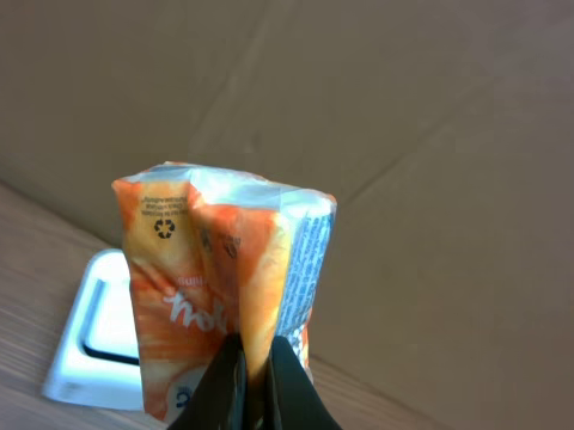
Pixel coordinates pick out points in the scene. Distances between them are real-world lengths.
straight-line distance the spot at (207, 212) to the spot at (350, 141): 23 cm
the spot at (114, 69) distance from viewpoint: 30 cm
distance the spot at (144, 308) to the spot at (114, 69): 27 cm
